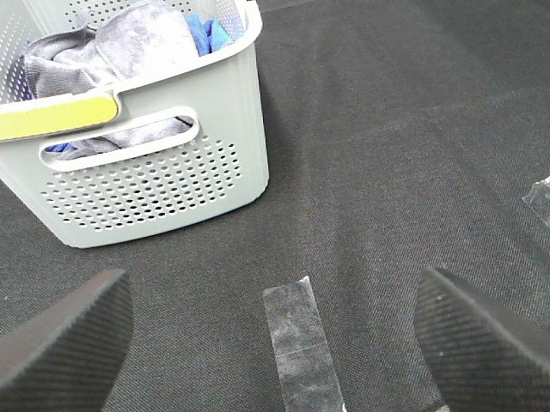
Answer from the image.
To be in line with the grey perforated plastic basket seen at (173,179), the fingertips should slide 0.09 m to the left.
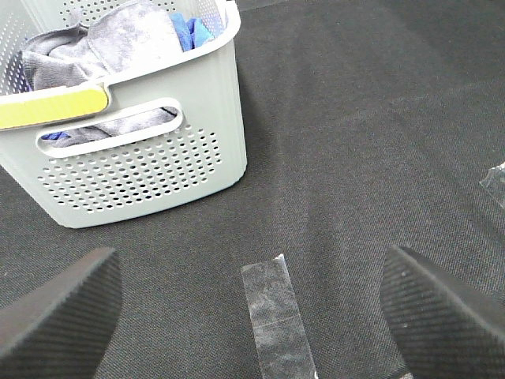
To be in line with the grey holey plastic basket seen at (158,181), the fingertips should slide 0.09 m to the left.
